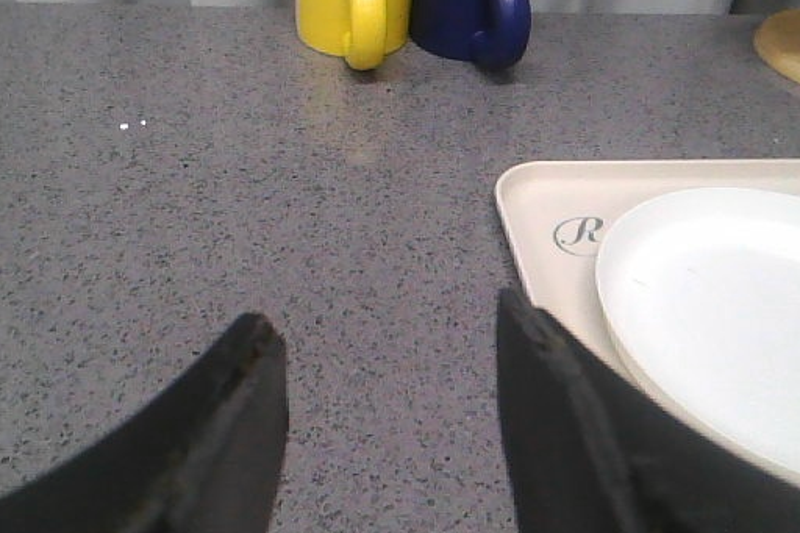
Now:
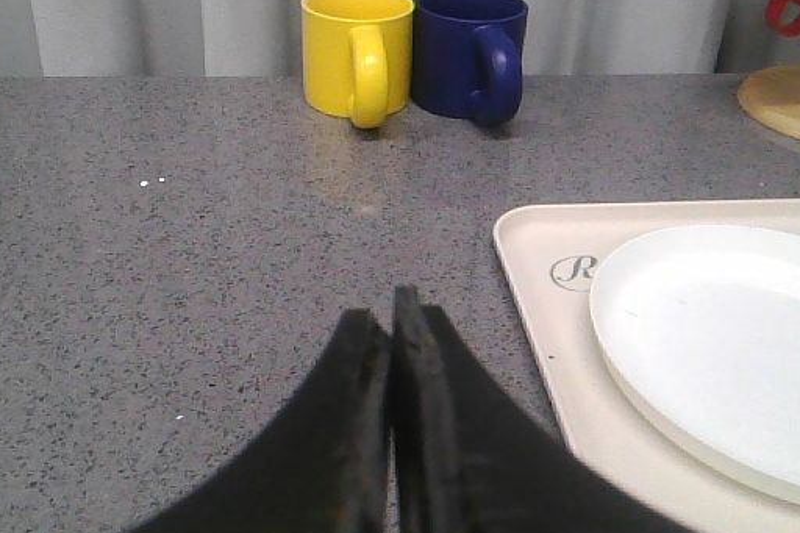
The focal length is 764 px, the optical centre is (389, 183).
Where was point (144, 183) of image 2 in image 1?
[124, 126]
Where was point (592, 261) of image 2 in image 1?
[598, 223]
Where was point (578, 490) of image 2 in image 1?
on the gripper
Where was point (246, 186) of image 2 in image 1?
[233, 131]
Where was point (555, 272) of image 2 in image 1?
[558, 235]
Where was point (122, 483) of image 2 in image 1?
hidden
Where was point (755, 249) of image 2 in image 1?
[770, 214]
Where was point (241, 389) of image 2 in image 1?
hidden
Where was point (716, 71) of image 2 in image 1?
[731, 12]
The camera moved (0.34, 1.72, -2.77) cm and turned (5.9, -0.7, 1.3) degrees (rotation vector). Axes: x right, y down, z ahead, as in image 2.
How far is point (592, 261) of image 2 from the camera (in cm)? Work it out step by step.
Match in image 1: (598, 223)
Lens distortion: small
Corrected for the turn = (598, 223) rotated by (-5.9, 0.7, -1.3) degrees = (612, 298)
Disparity in y = 298 - 261 = 37 px
Pixels from centre = 298 - 183 = 115 px
Depth = (focal length · move down - pixels from centre · move ahead) / disparity = (764 · 1.72 - 115 · (-2.77)) / 37 = (1314.08 - (-318.55)) / 37 = 1632.63 / 37 = 44.1 cm
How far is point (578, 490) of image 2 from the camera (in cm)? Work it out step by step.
Match in image 1: it moves with the camera, so can't triangulate
Estimated depth ≈ 7.0 cm
